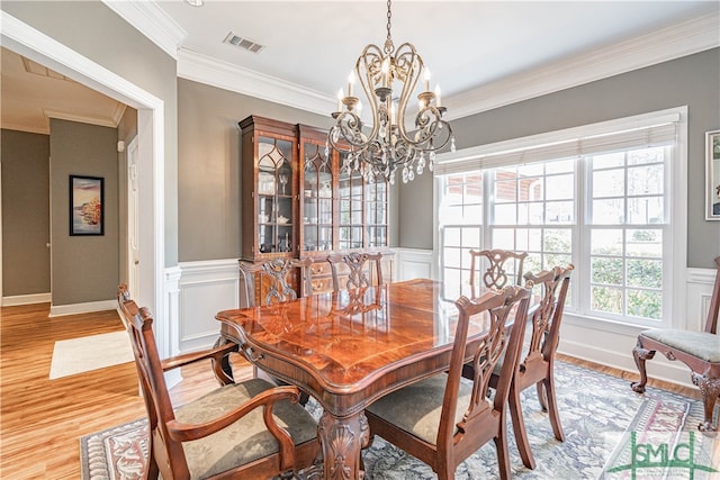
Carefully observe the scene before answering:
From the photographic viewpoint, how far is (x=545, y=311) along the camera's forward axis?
6.28 ft

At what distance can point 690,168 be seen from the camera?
282 cm

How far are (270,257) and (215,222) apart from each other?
66 centimetres

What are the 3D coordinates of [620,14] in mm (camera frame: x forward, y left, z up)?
(2621, -1946, 1689)

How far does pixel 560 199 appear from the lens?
363cm

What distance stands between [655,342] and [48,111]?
7239mm

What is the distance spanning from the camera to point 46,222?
229 inches

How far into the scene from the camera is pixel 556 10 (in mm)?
2582

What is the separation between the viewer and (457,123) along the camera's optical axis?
14.6ft

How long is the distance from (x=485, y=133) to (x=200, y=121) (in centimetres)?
313

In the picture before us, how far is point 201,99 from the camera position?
345 centimetres

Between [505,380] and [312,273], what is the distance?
2.55 meters

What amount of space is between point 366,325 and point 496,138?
315 centimetres

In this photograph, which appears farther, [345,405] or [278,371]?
[278,371]

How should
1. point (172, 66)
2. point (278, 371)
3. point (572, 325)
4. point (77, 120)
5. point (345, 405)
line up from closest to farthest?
point (345, 405) < point (278, 371) < point (172, 66) < point (572, 325) < point (77, 120)

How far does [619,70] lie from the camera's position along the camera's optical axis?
3.14 meters

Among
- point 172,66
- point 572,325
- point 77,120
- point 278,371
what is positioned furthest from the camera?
point 77,120

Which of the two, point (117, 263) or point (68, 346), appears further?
point (117, 263)

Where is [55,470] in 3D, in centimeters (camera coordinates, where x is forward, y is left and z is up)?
(186, 161, -122)

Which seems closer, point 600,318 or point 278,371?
point 278,371

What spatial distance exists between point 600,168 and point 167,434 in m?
3.89

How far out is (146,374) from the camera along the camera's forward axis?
123 centimetres

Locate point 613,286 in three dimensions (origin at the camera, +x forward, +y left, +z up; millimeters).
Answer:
(3297, -2384, -433)
